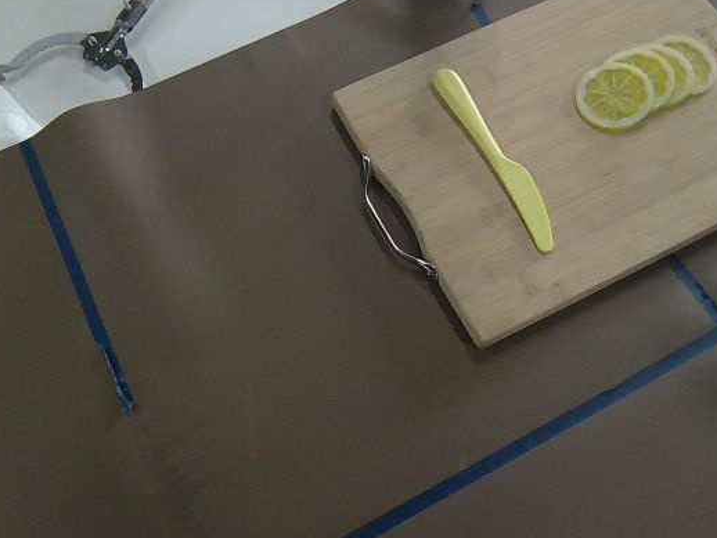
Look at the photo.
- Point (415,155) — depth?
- Somewhere near 19.6 inches.
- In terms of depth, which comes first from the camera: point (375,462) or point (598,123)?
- Closer: point (375,462)
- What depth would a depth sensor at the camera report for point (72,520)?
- 16.5 inches or so.
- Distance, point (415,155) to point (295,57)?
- Around 5.8 inches.
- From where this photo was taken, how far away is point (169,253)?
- It's about 19.3 inches away.
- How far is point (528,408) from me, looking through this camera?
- Maybe 17.2 inches.
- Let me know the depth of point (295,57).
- Roughly 21.9 inches from the viewpoint.
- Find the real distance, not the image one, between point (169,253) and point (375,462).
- About 8.6 inches, straight-line.
